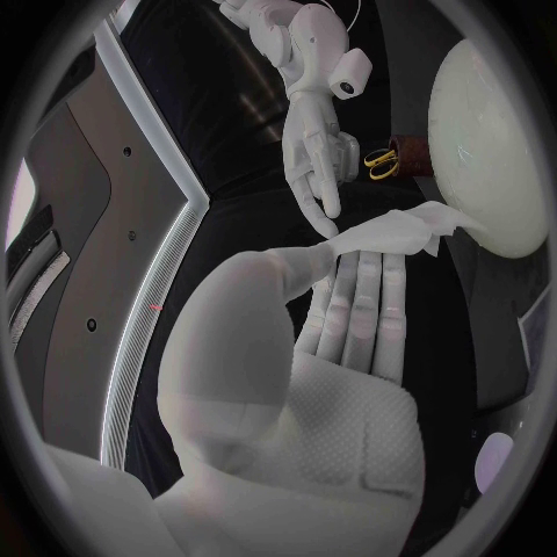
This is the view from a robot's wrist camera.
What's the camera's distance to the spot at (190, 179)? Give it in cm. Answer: 126.6 centimetres
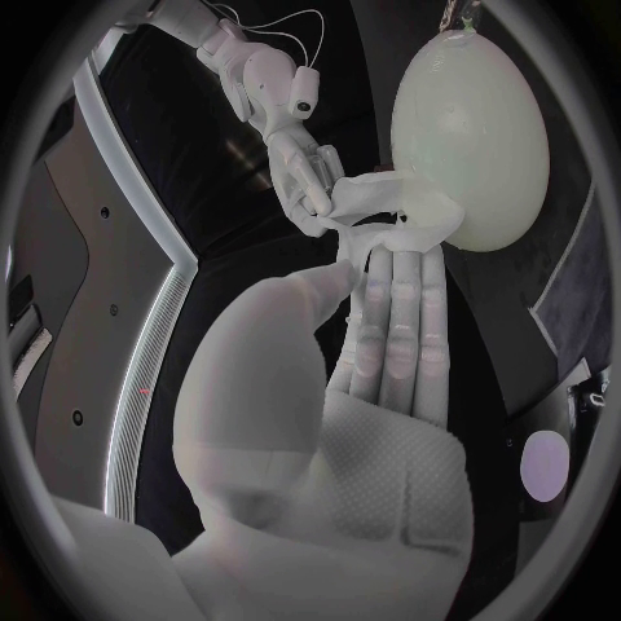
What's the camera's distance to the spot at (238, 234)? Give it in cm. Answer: 129.7 centimetres
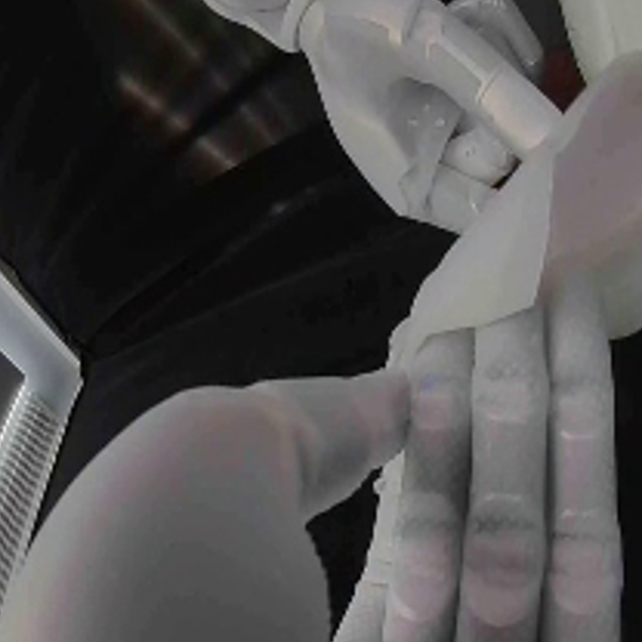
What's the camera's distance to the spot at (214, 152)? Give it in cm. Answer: 118.1 centimetres
